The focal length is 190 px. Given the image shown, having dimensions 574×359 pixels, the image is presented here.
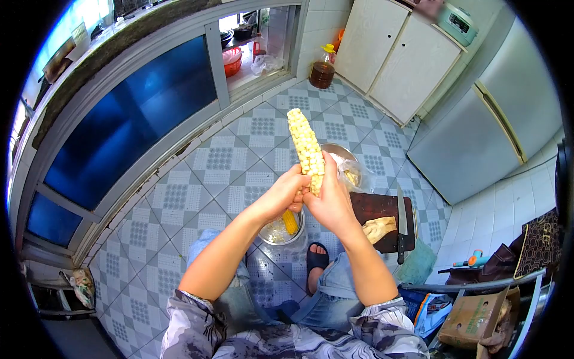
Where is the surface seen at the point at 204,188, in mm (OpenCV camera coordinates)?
(-413, 19, 826)

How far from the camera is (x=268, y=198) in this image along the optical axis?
11.15 inches

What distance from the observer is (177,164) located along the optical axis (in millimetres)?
854

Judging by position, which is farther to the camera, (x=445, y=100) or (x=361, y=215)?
(x=445, y=100)

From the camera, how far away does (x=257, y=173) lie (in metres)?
0.901

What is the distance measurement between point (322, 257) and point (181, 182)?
75.7cm

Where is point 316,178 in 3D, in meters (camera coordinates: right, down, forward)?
(0.047, -0.010, 0.320)

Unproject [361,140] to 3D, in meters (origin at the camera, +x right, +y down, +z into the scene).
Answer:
(0.435, -0.269, 1.048)

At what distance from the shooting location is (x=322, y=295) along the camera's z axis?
0.380m

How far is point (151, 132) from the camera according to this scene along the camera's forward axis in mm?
611

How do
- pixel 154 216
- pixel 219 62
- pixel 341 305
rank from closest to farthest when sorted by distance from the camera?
pixel 341 305
pixel 219 62
pixel 154 216

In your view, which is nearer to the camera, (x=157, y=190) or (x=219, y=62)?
(x=219, y=62)

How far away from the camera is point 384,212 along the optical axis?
27.93 inches

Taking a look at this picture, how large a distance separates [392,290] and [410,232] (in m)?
0.530

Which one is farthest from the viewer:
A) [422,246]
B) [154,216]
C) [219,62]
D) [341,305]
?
[422,246]

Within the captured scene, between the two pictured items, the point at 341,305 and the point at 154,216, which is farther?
the point at 154,216

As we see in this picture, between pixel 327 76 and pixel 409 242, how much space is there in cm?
115.4

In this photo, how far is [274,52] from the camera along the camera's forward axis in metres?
1.083

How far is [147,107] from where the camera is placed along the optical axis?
516mm

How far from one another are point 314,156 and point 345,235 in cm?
14.5

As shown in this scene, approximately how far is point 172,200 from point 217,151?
34.7cm

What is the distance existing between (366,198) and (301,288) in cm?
47.6

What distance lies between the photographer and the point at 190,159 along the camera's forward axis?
867 millimetres
